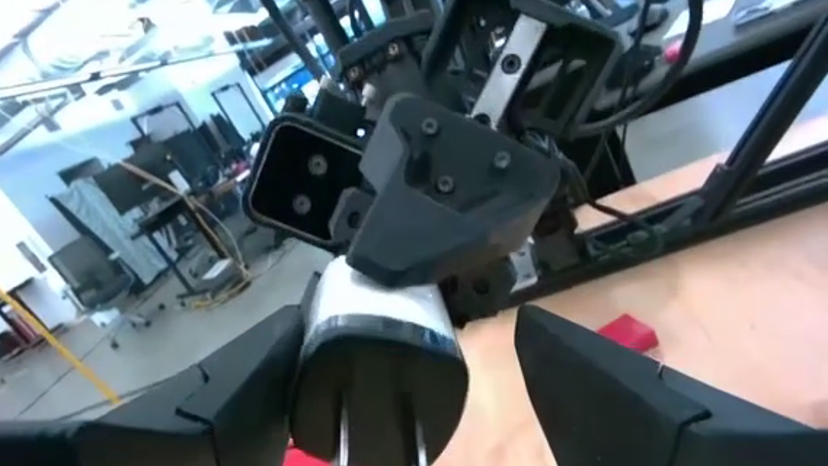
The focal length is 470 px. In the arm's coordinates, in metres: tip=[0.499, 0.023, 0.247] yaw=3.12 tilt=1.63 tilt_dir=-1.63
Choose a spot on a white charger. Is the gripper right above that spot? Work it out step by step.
White charger: pixel (377, 364)
Going straight down, the gripper lands at: (409, 321)
Offset right in the picture ≈ -0.006 m
Offset up in the picture ≈ -0.022 m
Picture right, in the arm's axes = (cos(yaw), sin(yaw)) = (cos(3.12), sin(3.12)) = (-1.000, 0.022)
Picture up, in the arm's axes = (-sin(yaw), cos(yaw)) = (-0.022, -1.000)
Move = offset right × picture right + offset up × picture up = -0.006 × (-1.000, 0.022) + (-0.022) × (-0.022, -1.000) = (0.006, 0.022) m
Goal = tip + move = (0.499, 0.023) + (0.006, 0.022) = (0.505, 0.045) m
Distance to move = √(0.006² + 0.022²) = 0.023 m
Lined up (within 0.02 m)? 0.023 ≥ 0.02, so no
